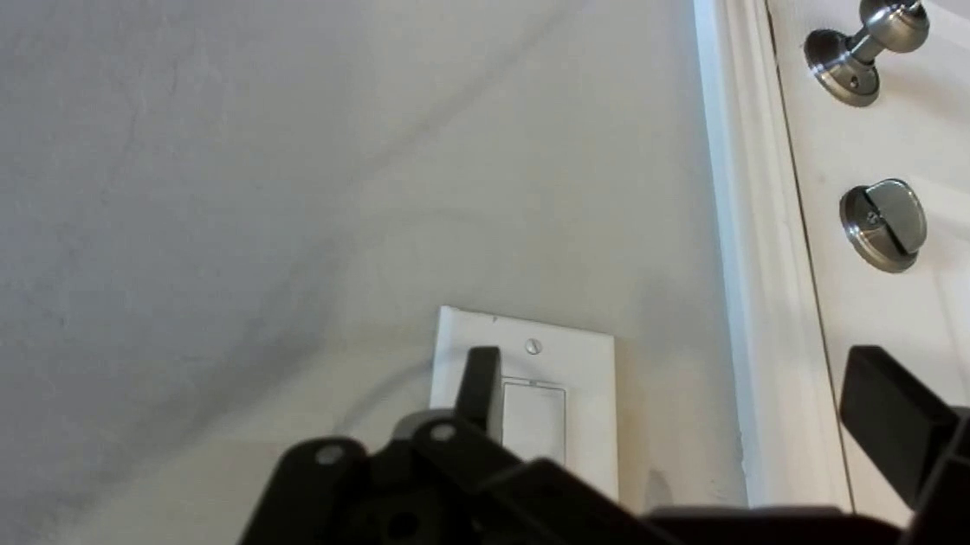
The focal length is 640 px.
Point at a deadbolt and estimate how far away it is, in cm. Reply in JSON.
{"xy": [883, 219], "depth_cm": 40.1}
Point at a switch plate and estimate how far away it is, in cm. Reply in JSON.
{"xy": [556, 357], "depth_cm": 26.9}
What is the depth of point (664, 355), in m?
0.297
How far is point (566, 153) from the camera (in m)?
0.326
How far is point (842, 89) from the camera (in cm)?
44.9
